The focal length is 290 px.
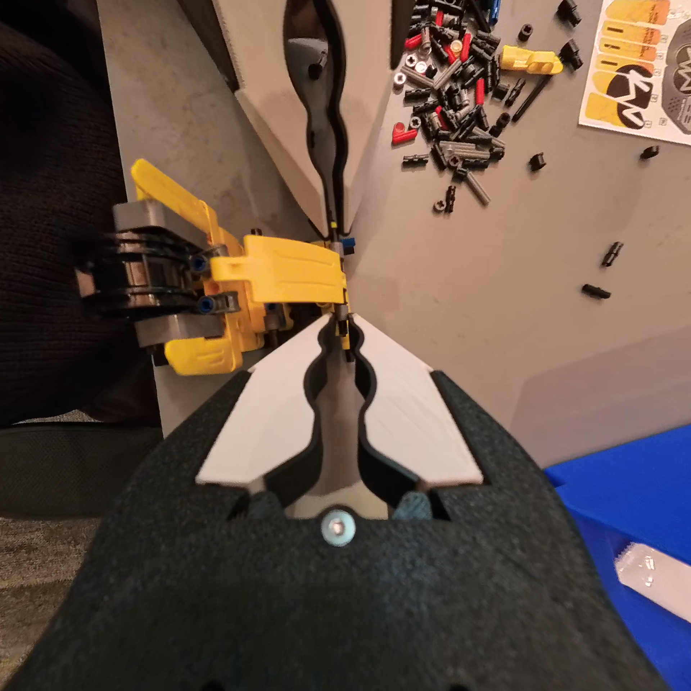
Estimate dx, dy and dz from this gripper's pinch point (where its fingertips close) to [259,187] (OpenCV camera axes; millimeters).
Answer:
(-57, -91, 41)

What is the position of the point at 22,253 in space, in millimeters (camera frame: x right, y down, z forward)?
(-191, -55, 172)

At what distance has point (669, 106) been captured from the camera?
0.191 metres

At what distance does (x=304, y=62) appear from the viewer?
0.191 meters

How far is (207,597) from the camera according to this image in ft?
0.144

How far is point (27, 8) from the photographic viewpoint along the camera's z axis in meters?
0.201

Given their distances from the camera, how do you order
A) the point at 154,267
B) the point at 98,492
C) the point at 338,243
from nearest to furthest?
the point at 154,267 < the point at 338,243 < the point at 98,492

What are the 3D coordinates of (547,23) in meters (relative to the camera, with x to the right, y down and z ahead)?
(0.132, -0.211, 0.190)

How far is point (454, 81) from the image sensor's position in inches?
7.49

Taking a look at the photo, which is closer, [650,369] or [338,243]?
[338,243]

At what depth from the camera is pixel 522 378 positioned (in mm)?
198

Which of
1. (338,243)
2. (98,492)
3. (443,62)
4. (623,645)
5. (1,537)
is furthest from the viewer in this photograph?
(1,537)

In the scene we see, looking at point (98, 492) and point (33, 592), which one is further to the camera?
point (33, 592)

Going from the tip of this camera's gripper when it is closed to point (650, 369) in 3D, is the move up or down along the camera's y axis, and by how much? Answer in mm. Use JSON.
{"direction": "down", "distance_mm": 31}

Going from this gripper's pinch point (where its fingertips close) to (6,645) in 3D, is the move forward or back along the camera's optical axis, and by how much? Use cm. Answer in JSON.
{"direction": "forward", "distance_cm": 80.4}

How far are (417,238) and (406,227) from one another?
1.0 cm

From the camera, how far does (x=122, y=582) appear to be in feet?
0.159

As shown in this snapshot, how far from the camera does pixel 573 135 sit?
192mm

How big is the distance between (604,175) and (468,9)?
0.459 feet

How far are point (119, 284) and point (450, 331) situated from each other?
0.583 ft

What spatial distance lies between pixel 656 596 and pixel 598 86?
0.340 m

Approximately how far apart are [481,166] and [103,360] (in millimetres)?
315

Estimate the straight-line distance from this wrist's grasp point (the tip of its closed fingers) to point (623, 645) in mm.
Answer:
131

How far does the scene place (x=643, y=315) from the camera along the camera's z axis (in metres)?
0.196

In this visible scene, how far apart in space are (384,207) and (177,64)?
0.540ft

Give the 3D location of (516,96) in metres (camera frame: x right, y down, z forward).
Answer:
(0.111, -0.161, 0.188)

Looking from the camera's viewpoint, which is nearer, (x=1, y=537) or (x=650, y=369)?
(x=650, y=369)
